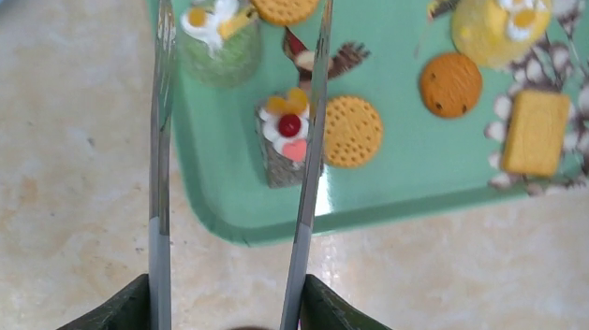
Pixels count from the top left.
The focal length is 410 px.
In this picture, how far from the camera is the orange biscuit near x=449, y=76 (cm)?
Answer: I'd say 27cm.
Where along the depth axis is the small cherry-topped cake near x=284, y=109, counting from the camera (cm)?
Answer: Roughly 23cm.
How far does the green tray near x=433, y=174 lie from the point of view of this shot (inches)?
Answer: It's 11in away.
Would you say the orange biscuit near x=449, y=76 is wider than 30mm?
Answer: Yes.
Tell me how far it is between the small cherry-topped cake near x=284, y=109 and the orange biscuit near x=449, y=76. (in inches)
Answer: The distance is about 5in.
